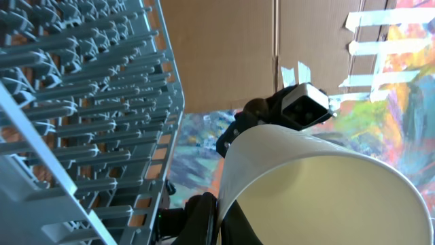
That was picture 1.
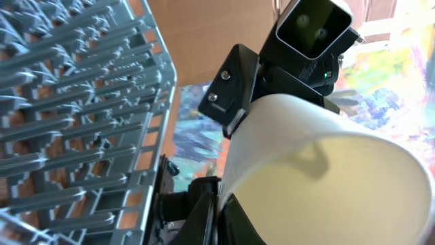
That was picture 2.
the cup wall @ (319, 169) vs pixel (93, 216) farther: Pixel (93, 216)
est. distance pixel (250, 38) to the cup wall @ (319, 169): 0.793 meters
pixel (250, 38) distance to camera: 0.833 meters
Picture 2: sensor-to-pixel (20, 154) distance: 0.253 meters
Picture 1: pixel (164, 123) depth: 0.569 meters
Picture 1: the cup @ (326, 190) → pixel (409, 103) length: 1.220 meters
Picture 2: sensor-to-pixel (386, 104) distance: 1.033 meters
